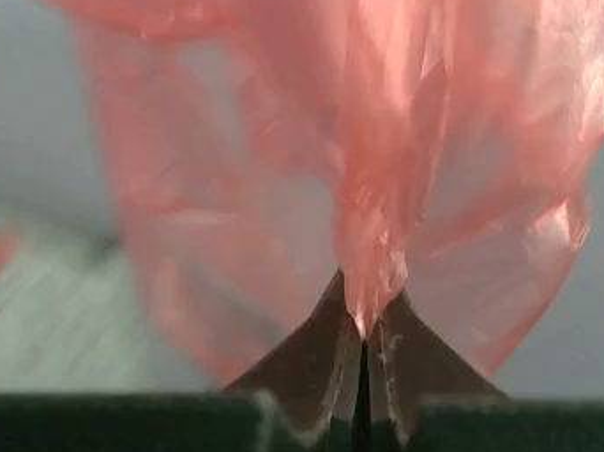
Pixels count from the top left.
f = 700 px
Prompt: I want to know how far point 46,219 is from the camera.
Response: I'd say 0.829m.

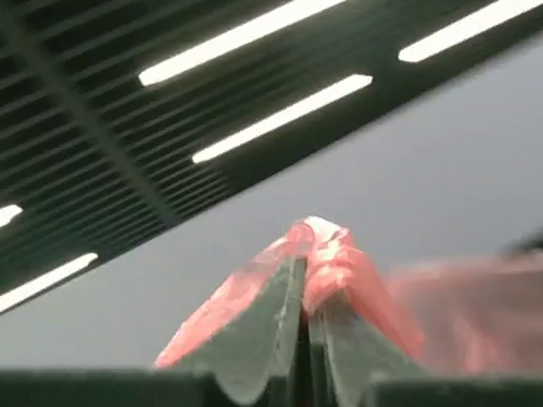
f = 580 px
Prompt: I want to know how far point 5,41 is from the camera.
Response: I'd say 1.640m.

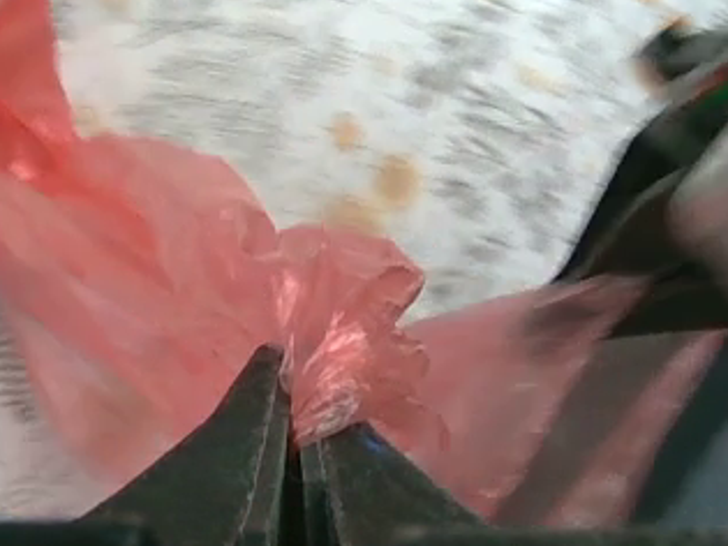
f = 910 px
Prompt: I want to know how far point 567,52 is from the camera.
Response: I'd say 0.561m.

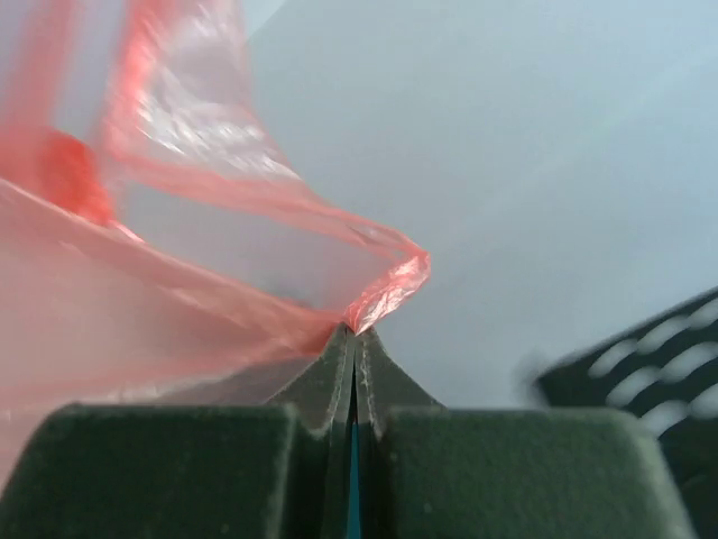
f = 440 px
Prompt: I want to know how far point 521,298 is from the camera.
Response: I'd say 0.470m.

